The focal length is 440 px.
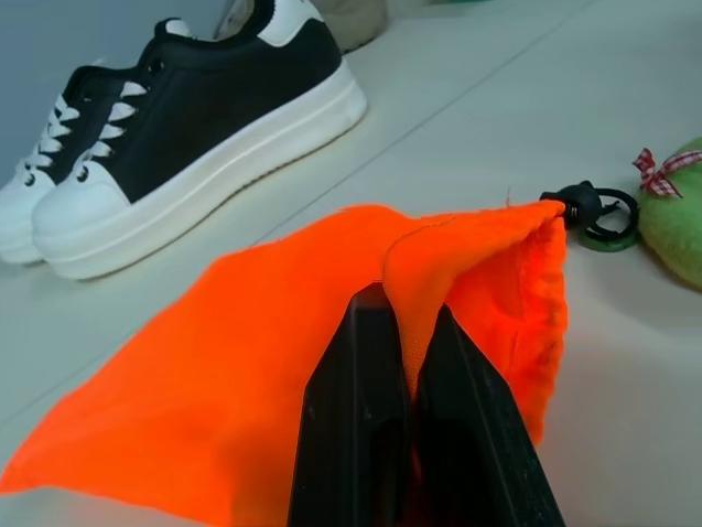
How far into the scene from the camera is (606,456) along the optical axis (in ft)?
0.342

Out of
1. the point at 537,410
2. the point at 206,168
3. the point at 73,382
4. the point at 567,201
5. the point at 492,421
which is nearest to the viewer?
the point at 492,421

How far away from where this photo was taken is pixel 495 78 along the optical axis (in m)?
0.289

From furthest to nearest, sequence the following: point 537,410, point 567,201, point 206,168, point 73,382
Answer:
point 206,168
point 73,382
point 567,201
point 537,410

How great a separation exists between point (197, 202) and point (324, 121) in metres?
0.105

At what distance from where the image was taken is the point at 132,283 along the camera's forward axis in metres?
0.275

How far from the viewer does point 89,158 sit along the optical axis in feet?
0.936

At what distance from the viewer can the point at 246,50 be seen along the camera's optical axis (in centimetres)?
27.2

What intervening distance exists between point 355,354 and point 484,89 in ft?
0.872

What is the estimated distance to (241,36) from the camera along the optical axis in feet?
0.900

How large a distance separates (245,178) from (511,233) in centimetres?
23.5

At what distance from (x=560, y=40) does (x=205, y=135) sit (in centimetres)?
24.8

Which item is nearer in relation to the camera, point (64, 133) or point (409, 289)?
point (409, 289)

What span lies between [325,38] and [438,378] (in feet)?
0.973

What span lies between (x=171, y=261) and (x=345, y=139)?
0.146 m

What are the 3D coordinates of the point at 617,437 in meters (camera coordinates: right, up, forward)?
(0.066, -0.043, 0.106)

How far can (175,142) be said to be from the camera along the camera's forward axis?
281mm

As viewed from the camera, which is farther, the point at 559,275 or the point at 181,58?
the point at 181,58

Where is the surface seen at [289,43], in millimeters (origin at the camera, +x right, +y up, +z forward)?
(-40, 143, 281)

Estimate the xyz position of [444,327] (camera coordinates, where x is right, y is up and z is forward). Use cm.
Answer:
(1.5, -1.0, 7.1)

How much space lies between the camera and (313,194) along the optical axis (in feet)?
0.877

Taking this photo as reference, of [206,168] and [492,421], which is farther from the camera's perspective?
[206,168]

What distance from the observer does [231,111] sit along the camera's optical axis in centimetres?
28.6
